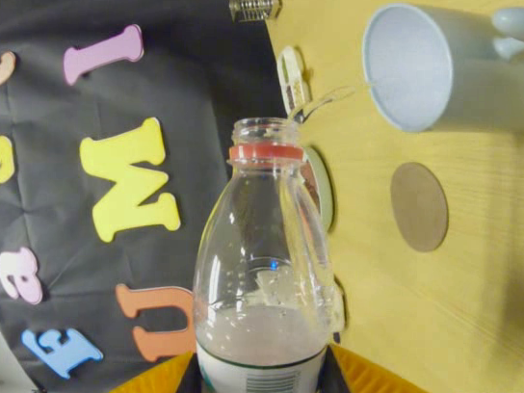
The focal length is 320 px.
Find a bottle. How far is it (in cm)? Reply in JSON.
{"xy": [262, 287], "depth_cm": 10.8}
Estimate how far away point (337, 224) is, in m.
0.58
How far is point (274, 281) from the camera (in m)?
0.11
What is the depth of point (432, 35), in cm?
9.3
